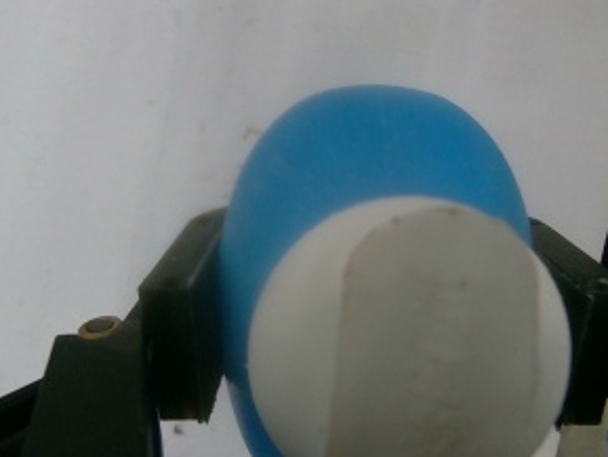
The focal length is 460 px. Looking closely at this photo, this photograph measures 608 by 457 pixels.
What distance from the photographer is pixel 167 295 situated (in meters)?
0.075

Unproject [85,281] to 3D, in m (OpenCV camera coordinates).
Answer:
(-0.152, 0.037, 0.321)

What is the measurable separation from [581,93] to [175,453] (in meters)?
0.366

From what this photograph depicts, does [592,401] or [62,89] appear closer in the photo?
[592,401]

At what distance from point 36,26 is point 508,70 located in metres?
0.317

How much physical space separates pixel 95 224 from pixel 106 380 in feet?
0.923

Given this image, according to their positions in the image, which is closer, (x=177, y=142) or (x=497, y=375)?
(x=497, y=375)

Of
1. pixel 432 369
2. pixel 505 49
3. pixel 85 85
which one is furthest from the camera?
pixel 85 85

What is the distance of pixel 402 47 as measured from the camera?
0.293 m

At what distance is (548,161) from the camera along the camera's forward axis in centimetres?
29.1

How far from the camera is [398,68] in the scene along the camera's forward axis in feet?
0.966

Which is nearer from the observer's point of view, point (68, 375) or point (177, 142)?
point (68, 375)

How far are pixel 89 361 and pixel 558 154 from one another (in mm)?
304

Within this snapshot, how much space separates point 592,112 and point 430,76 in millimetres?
107

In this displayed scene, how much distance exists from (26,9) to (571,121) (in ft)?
1.218

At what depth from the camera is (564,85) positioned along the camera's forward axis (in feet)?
0.940

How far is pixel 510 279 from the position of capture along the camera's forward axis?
6.4 centimetres

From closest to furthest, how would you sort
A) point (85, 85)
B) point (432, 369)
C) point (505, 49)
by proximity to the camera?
point (432, 369) → point (505, 49) → point (85, 85)

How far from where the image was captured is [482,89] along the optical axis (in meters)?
0.291

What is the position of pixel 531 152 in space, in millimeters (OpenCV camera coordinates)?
(148, -49, 291)

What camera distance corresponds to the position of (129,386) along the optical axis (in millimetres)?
62

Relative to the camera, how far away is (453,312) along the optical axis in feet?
0.205

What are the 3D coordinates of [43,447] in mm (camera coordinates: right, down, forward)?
(-30, 25, 53)
